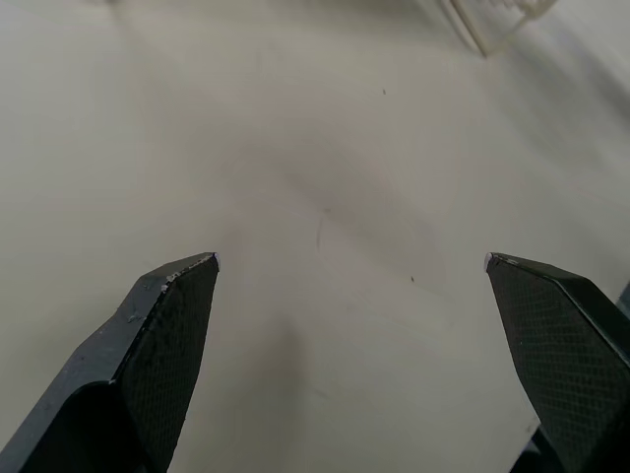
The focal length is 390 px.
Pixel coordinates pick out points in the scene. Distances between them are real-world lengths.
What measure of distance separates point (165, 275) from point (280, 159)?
7.7cm

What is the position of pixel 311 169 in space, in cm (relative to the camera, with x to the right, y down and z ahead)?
(-0.3, -2.4, 14.6)

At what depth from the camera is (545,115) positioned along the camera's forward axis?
0.770 ft

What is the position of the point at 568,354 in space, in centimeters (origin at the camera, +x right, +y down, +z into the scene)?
(4.5, 2.1, 6.9)

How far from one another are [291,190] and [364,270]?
0.038 metres

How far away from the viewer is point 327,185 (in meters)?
0.146

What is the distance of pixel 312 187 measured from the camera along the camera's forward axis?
14.3cm

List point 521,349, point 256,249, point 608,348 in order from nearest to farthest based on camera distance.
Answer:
point 608,348 → point 521,349 → point 256,249

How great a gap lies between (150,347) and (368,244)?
0.302 feet

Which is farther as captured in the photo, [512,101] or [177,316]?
[512,101]

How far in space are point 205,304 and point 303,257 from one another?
0.155 feet

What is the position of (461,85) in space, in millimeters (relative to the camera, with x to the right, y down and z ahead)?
(78, -82, 213)

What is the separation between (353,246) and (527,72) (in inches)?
7.71

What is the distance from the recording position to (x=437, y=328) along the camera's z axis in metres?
0.134

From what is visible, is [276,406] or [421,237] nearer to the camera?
[276,406]

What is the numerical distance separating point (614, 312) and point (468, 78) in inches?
7.38

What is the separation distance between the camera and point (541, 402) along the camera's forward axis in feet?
0.247

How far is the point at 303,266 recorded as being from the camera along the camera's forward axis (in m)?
0.127

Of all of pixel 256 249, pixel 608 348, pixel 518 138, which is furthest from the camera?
pixel 518 138

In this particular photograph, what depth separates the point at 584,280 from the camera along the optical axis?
0.242 feet

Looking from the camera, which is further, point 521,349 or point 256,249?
point 256,249

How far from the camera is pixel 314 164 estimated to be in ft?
0.484

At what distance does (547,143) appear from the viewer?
222mm
